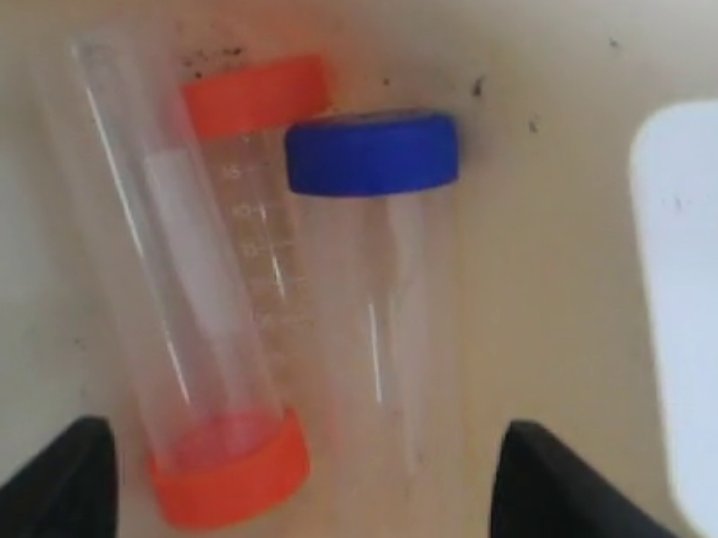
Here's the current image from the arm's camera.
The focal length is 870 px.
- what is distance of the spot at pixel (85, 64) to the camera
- 0.18 meters
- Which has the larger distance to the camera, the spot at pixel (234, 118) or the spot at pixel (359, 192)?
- The spot at pixel (234, 118)
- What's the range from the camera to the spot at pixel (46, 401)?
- 0.18 meters
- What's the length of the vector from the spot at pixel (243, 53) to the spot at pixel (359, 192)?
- 0.06 meters
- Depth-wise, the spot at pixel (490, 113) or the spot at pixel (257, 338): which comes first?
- The spot at pixel (490, 113)
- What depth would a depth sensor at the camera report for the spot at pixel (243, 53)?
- 0.20 meters
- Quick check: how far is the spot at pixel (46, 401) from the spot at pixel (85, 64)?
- 0.07 meters
